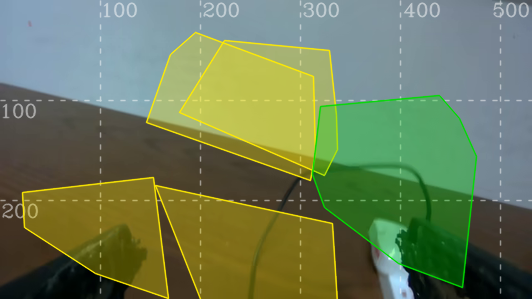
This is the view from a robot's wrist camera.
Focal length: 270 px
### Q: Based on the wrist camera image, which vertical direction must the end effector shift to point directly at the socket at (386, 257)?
down

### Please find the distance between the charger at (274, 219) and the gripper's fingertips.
32.0 centimeters

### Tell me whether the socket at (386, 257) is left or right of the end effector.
right

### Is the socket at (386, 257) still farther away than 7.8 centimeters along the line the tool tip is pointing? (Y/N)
Y

